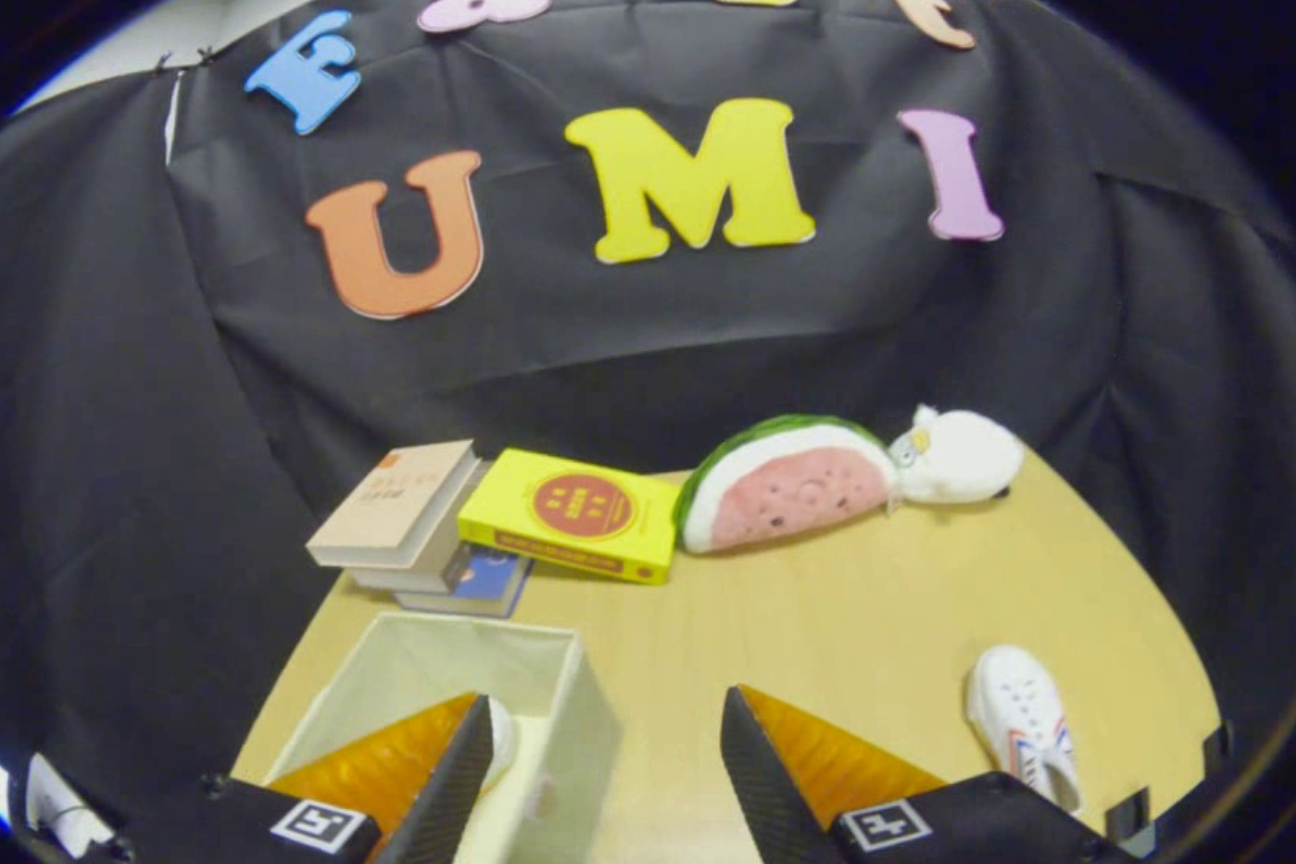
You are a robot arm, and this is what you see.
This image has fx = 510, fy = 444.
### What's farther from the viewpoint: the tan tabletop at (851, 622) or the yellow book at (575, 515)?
The yellow book.

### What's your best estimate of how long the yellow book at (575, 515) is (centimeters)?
Approx. 26.1 centimeters.

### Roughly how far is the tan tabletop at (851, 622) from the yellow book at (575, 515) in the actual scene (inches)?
Approx. 14.0 inches.

